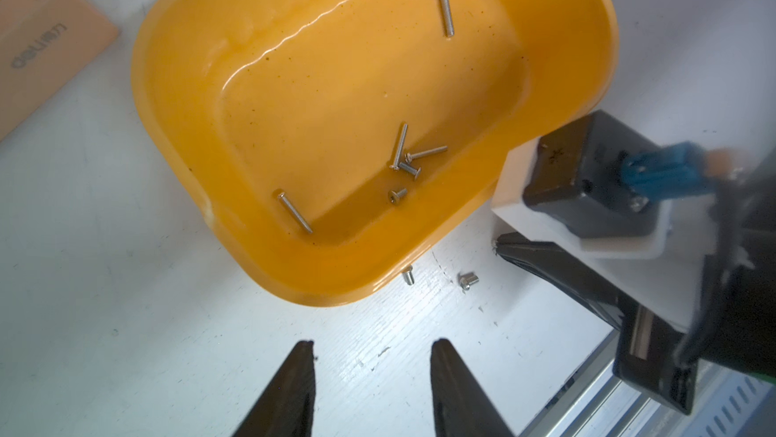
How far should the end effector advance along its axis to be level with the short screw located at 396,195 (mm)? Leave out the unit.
120
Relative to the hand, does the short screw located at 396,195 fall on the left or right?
right
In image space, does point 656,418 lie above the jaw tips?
no
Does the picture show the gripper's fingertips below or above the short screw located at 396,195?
below
